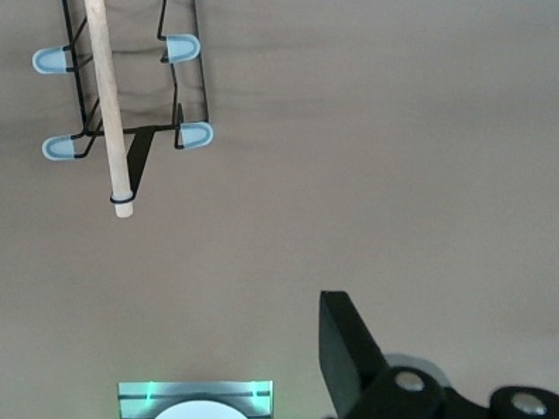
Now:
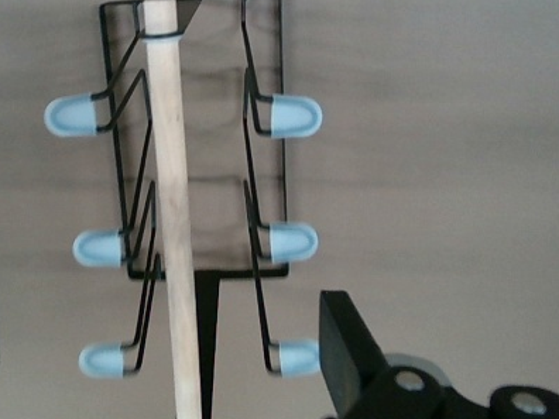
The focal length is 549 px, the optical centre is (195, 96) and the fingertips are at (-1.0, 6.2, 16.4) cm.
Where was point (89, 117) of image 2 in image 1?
out of view
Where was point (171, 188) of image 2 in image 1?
[92, 0]
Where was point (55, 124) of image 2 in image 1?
out of view
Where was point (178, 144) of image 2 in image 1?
out of view
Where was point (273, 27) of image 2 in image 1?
out of view
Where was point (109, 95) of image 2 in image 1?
out of view
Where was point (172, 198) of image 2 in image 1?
[93, 7]
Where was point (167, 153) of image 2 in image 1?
out of view
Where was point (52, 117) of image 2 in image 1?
out of view
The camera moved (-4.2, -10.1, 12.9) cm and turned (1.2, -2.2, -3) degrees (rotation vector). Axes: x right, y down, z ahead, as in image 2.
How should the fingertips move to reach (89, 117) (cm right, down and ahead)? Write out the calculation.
In image 1: out of view, so can't triangulate
Depth ≈ 26.6 cm
Right of the camera = (x − centre x) × depth ÷ focal length = (89 − 195) × 26.6 ÷ 549 = -5.1 cm
Down from the camera = (y − centre y) × depth ÷ focal length = (117 − 96) × 26.6 ÷ 549 = 1.0 cm
Offset = (right, down, depth) − fingertips = (-5.1, 1.0, 26.6) − (-1.0, 6.2, 16.4) = (-4.1, -5.2, 10.2) cm
Between the fingers? no
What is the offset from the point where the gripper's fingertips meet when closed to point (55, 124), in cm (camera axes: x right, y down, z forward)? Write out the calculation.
In image 1: out of view, so can't triangulate
Depth ≈ 26.7 cm
Right of the camera = (x − centre x) × depth ÷ focal length = (55 − 195) × 26.7 ÷ 549 = -6.8 cm
Down from the camera = (y − centre y) × depth ÷ focal length = (124 − 96) × 26.7 ÷ 549 = 1.4 cm
Offset = (right, down, depth) − fingertips = (-6.8, 1.4, 26.7) − (-1.0, 6.2, 16.4) = (-5.8, -4.8, 10.3) cm
Between the fingers? no
